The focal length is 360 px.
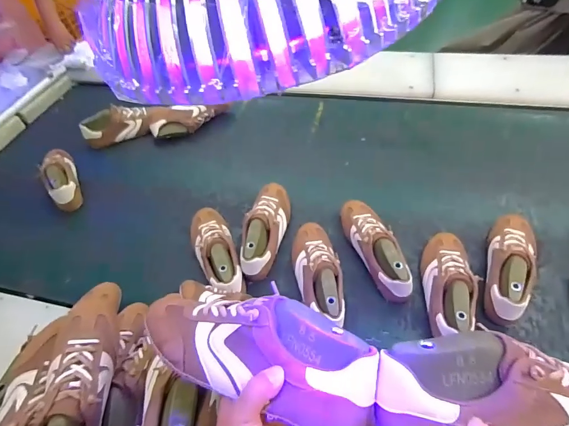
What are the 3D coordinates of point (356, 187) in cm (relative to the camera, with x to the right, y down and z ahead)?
(18.5, -6.5, 91.8)

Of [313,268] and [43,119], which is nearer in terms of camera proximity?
[313,268]

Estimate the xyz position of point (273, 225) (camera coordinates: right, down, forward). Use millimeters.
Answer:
(-24, 28, 796)

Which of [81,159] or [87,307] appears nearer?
[87,307]

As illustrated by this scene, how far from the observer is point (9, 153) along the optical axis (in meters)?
1.201

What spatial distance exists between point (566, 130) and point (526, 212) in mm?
391

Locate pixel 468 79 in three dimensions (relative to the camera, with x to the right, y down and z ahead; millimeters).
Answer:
(569, -413, 1108)

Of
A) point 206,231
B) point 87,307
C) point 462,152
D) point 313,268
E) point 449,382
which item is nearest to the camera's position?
point 449,382

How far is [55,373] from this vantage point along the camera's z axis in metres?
0.493

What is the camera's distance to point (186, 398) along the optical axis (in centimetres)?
43.6

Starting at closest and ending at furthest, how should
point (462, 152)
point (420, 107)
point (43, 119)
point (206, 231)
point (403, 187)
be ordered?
1. point (206, 231)
2. point (403, 187)
3. point (462, 152)
4. point (420, 107)
5. point (43, 119)

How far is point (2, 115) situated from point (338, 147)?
1126 mm

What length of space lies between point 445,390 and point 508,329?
1.639ft

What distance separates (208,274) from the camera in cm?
76.8

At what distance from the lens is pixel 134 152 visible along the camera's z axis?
45.37 inches

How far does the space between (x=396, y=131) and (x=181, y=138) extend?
683 mm

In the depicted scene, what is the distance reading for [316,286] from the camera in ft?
2.277

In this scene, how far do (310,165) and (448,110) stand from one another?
482mm

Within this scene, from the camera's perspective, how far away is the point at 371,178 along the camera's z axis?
0.932m

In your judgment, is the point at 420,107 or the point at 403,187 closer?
the point at 403,187

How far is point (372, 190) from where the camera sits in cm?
91.0

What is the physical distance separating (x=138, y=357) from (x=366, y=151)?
2.511ft

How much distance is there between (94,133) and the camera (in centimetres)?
113.2
